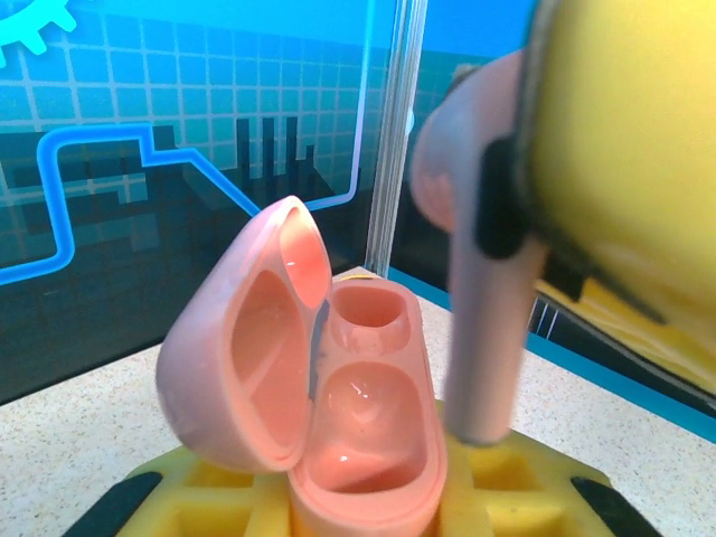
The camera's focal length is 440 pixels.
- Say how much deeper the spot at (x=119, y=280) sits than the spot at (x=282, y=486). Give it in mm.
= 478
- What is the depth value of the charging case located at (x=364, y=414) (mm)?
= 70
- How far is the spot at (x=27, y=301) to the spot at (x=282, y=486) (mm)?
= 540
- camera to the spot at (x=7, y=391) longer than camera to the spot at (x=364, y=432)?
= Yes.
- The spot at (x=192, y=198) is how far from the camera (mm)?
= 575
